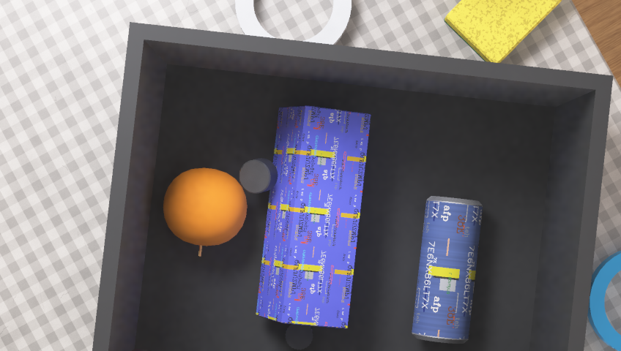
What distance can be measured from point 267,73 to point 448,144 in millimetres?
186

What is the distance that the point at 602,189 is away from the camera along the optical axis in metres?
1.55

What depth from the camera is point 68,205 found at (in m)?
1.55

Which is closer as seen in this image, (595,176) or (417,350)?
(595,176)

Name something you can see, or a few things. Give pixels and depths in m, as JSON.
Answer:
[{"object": "cylinder", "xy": [258, 175], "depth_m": 1.490}, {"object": "cap", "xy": [299, 336], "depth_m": 1.524}]

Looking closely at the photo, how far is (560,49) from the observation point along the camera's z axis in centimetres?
155.0

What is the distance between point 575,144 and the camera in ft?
4.59

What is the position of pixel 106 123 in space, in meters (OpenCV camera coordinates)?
(-0.195, -0.050, 1.547)

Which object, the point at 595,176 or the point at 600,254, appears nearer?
the point at 595,176

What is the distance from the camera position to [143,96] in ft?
4.50

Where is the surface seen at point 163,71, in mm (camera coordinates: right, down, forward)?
(-138, -98, 1522)

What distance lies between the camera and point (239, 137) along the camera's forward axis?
1.54 m

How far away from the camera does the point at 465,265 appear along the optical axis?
4.898 feet

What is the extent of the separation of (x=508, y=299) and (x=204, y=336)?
0.29m

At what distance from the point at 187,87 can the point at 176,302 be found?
20.6 centimetres

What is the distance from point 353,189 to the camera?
147.2cm

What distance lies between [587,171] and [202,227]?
0.36 metres

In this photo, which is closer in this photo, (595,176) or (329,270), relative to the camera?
(595,176)
